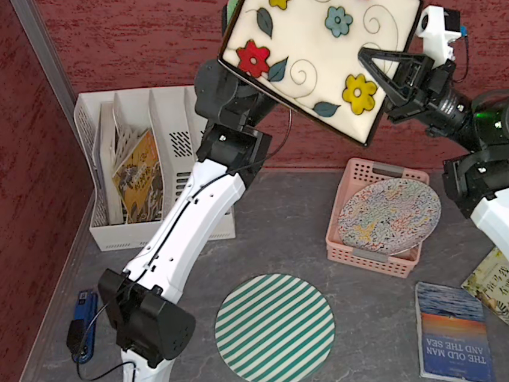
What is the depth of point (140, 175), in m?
1.002
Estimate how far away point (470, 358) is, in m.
0.889
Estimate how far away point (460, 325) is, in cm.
93.9
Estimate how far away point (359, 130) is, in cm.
52.5
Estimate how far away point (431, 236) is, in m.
0.968
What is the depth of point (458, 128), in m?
0.549
